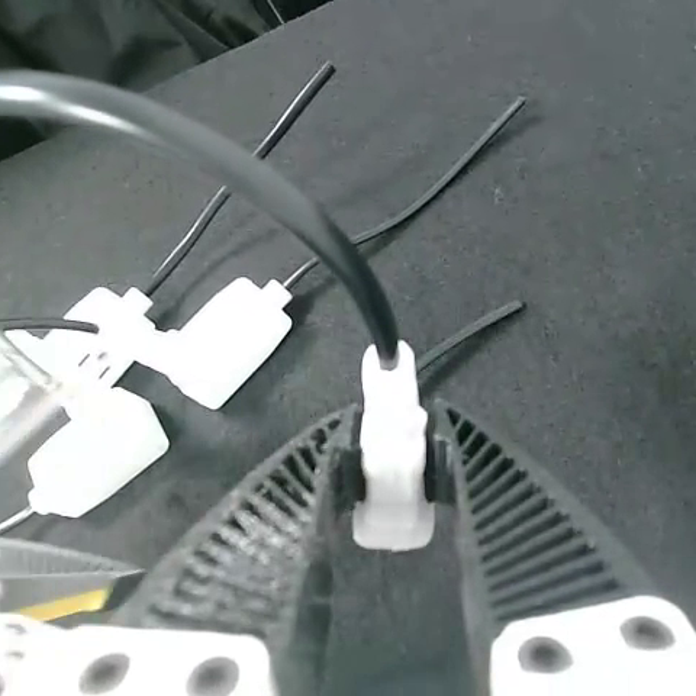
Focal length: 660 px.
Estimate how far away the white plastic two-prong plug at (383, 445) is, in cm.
12.2
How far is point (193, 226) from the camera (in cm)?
29.8
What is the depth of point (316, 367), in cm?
26.1
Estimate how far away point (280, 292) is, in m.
0.263
